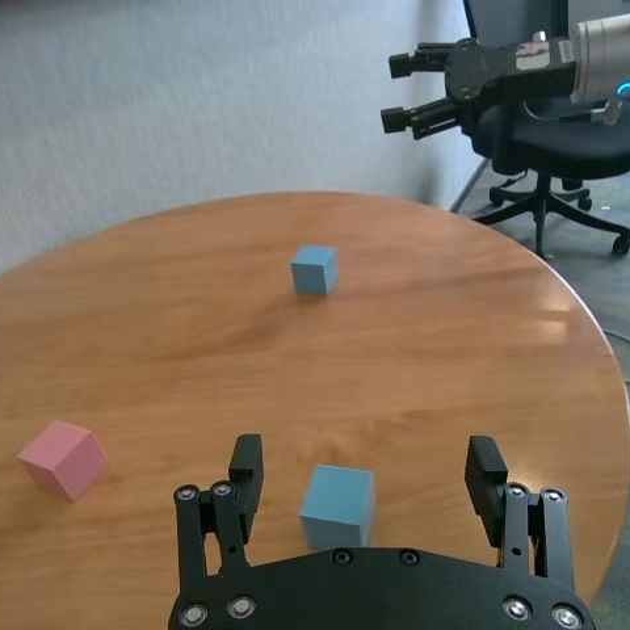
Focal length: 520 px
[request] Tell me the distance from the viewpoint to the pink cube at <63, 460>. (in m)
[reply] 0.290 m.
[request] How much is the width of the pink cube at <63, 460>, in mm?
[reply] 43 mm.
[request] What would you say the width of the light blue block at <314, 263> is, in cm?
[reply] 3.9 cm.
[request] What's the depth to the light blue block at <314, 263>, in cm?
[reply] 43.3 cm.
